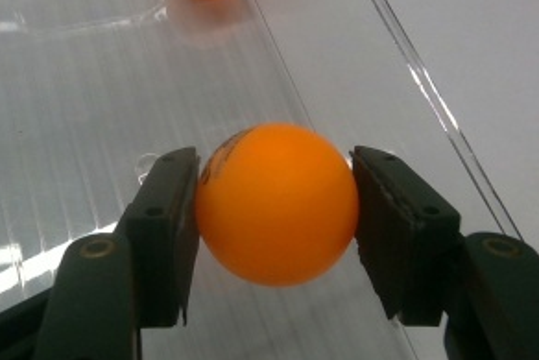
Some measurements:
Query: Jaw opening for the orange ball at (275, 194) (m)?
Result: 0.036 m wide.
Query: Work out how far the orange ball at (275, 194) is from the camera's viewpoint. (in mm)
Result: Somewhere near 82 mm.
